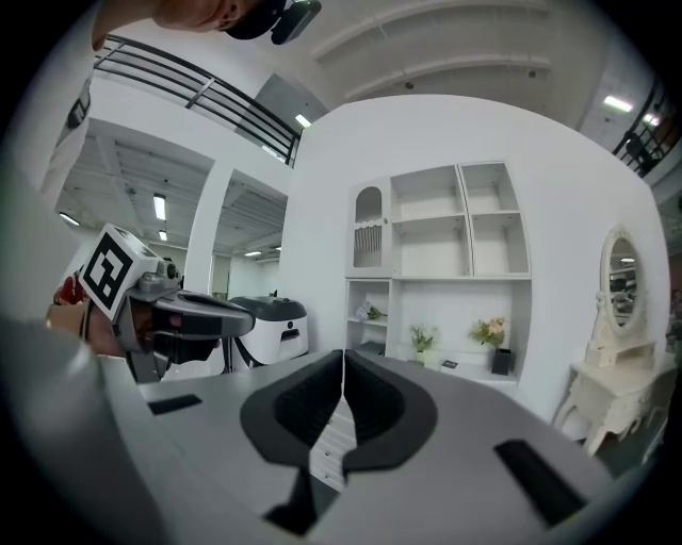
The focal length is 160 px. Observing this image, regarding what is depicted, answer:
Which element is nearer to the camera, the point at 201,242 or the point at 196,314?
the point at 196,314

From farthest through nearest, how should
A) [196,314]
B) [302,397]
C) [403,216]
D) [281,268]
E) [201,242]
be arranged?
1. [281,268]
2. [201,242]
3. [403,216]
4. [196,314]
5. [302,397]

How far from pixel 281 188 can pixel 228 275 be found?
20.295 ft

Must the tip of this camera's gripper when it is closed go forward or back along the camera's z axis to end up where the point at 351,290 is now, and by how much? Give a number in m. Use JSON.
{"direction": "forward", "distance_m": 0.902}

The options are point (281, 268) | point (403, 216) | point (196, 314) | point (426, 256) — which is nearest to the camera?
point (196, 314)

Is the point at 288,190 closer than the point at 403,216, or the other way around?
the point at 403,216

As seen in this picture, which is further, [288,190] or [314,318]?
[288,190]

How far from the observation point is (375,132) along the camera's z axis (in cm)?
129.3

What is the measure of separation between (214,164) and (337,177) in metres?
1.305

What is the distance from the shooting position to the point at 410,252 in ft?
3.419

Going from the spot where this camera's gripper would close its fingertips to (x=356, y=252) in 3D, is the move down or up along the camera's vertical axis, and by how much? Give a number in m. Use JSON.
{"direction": "up", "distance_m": 0.175}

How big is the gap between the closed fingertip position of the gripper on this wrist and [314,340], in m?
1.493

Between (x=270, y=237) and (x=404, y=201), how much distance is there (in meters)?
4.441

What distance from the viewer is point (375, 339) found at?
43.26 inches

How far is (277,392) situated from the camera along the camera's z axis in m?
0.051

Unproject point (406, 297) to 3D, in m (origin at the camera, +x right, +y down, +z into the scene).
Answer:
(0.422, 0.169, 1.034)

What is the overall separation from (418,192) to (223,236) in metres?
5.513

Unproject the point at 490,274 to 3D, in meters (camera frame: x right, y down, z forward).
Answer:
(0.855, 0.009, 0.745)

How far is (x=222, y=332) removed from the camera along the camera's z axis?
136mm

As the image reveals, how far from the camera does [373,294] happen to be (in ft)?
3.794

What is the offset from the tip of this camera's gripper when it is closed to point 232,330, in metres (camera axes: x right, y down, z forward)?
(-0.110, 0.008, 0.038)

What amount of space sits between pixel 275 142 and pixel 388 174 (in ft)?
6.801

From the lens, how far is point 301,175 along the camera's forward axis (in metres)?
1.893

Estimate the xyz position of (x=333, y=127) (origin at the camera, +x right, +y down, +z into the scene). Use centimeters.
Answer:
(-14.0, -191.1, 168.7)

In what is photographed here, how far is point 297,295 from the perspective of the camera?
1641mm

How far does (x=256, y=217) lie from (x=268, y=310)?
2.986 m

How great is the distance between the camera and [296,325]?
114.8cm
